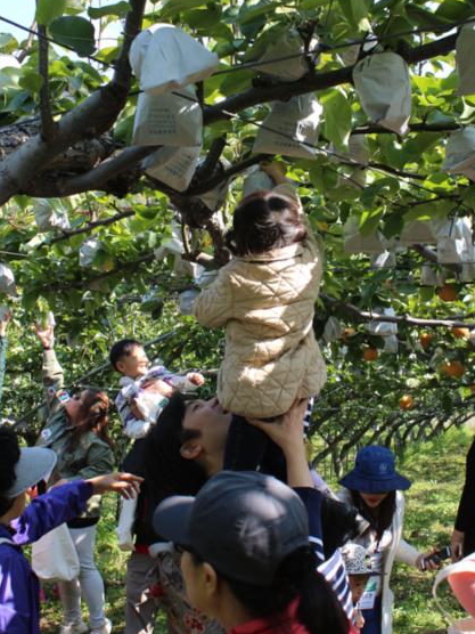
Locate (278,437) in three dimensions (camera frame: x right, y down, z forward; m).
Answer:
(0.09, 0.26, 1.93)

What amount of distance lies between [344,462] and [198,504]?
14.1 metres

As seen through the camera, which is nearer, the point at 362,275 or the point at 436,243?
the point at 436,243

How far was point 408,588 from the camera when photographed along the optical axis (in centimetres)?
647

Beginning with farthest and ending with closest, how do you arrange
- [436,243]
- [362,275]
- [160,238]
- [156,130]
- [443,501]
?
[443,501] → [362,275] → [160,238] → [436,243] → [156,130]

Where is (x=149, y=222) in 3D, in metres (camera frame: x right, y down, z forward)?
(-0.43, -0.46, 4.37)

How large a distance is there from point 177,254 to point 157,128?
2.53 meters

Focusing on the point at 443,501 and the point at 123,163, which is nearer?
the point at 123,163

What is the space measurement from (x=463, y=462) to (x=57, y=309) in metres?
13.0

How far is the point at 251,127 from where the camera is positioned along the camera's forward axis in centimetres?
312

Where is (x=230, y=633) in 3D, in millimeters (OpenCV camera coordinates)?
(-10, 472, 1350)

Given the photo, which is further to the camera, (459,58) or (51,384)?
(51,384)

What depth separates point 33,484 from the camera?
2.34m

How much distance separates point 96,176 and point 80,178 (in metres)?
0.06

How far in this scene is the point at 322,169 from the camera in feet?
9.80

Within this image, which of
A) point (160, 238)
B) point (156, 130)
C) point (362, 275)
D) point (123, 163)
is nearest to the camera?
point (156, 130)

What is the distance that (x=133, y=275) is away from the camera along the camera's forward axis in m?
5.36

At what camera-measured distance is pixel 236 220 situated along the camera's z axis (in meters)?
2.06

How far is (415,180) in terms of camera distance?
11.0 ft

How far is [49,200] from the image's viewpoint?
13.4 ft

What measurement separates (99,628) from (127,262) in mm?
2025

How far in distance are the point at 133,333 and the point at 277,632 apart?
9256 mm

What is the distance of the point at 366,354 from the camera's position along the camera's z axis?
6243mm
